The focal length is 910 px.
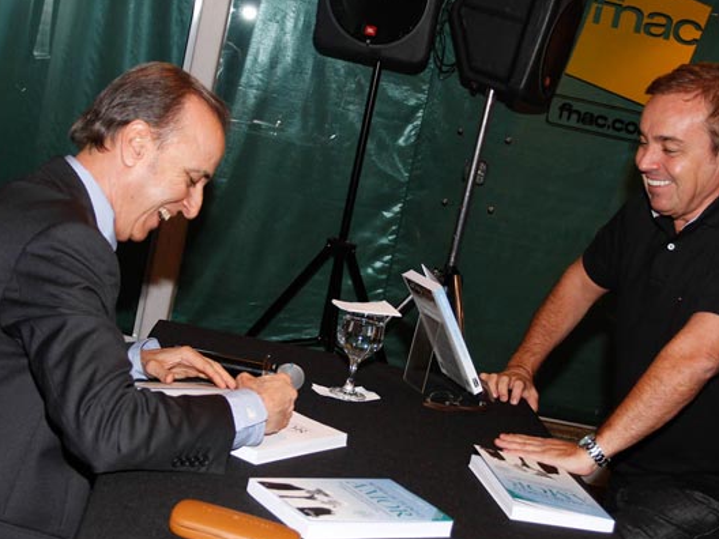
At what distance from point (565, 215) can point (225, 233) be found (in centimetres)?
179

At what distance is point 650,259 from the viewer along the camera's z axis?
2.45 metres

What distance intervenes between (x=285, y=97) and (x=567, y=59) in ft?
4.53

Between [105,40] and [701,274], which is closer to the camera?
[701,274]

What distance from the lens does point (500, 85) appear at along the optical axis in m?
4.24

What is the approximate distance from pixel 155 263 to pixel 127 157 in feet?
9.71

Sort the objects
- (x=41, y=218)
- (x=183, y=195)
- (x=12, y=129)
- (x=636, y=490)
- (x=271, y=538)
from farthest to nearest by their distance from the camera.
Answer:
(x=12, y=129) → (x=636, y=490) → (x=183, y=195) → (x=41, y=218) → (x=271, y=538)

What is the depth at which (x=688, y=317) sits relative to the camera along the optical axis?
2240 millimetres

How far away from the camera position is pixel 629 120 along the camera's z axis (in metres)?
4.82

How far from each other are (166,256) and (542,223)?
1.97m

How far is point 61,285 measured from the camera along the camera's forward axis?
136cm

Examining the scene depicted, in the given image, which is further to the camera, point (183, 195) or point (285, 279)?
point (285, 279)

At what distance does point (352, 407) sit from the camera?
198cm

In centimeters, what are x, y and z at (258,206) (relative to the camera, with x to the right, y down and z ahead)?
(-52, -32, 466)

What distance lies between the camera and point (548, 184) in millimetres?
4836

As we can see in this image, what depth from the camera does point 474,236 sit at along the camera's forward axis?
191 inches

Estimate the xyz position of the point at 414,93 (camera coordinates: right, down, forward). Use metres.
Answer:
(0.28, -0.90, 4.67)

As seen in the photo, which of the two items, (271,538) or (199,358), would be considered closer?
(271,538)

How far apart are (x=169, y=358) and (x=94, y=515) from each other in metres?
0.68

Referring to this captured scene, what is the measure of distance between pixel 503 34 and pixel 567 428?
6.99 ft

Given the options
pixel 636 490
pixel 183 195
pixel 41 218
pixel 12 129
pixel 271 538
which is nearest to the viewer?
pixel 271 538

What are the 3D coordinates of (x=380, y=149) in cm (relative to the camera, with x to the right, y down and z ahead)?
(11, -62, 470)

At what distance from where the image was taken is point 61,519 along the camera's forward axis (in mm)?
1500
